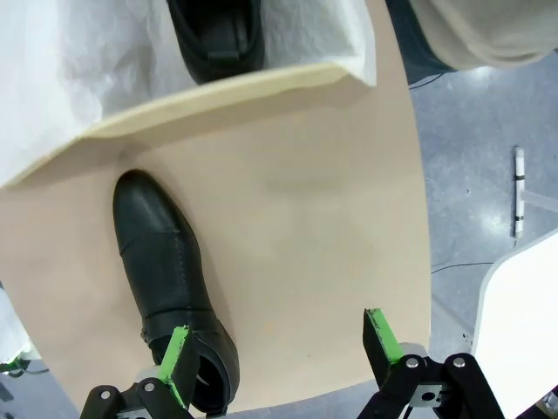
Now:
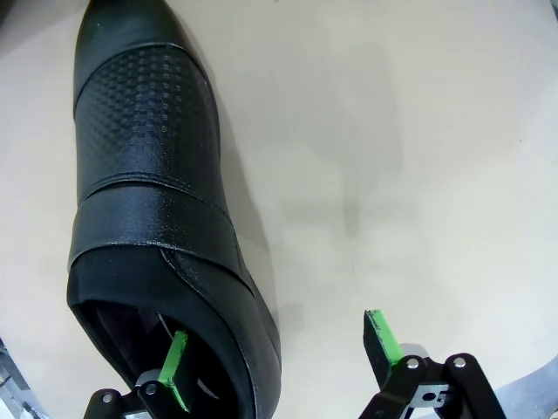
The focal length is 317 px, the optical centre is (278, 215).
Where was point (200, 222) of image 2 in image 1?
[203, 318]
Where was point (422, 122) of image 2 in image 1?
[306, 246]
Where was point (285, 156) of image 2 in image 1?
[234, 267]
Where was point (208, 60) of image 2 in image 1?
[190, 218]
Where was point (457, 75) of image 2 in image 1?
[329, 217]
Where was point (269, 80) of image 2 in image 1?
[224, 230]
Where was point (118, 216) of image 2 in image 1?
[173, 322]
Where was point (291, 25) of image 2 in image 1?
[234, 198]
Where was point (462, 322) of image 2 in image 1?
[340, 340]
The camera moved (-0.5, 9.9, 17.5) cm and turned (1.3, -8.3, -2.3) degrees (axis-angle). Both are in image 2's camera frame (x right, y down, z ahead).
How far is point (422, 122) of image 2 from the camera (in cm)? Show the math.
Match in image 1: (306, 246)
Lens distortion: too large to triangulate
Estimated depth: about 16.9 cm
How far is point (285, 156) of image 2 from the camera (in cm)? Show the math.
Match in image 1: (234, 267)
Lens distortion: small
Corrected for the turn = (234, 267) rotated by (-1.3, 8.3, 2.3) degrees = (278, 273)
Parallax in y = 273 - 156 = 117 px
Pixels from centre = 273 - 215 = 58 px
Depth = (focal length * move down - pixels from centre * move ahead) / parallax = (317 * 9.9 - 58 * 17.5) / 117 = (3138.3 - 1015) / 117 = 2123.3 / 117 = 18.1 cm
